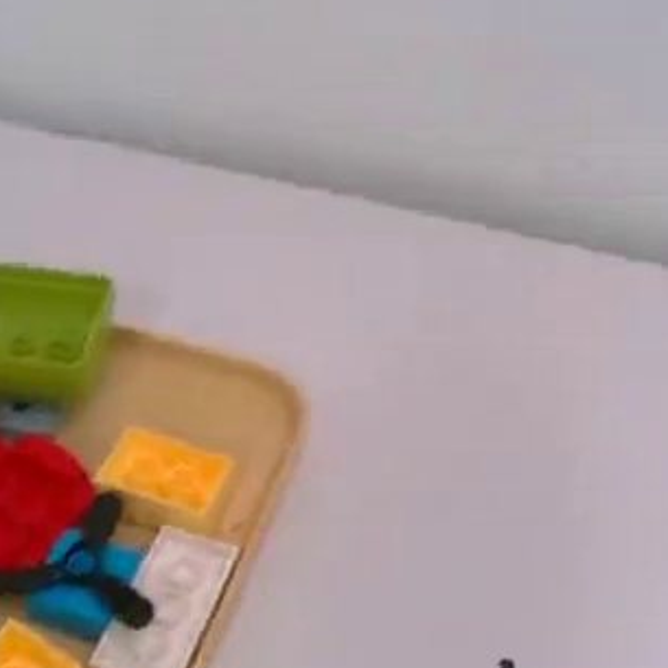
Question: If the photo were rotated 90 degrees clockwise, which would be further left: the white block at (163, 609) or the small yellow block at (163, 474)? Return JSON.
Answer: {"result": "the white block"}

Question: With scissors working up from the picture's bottom, which of the white block at (163, 609) or the small yellow block at (163, 474) do they reach first? Return JSON.
Answer: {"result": "the white block"}

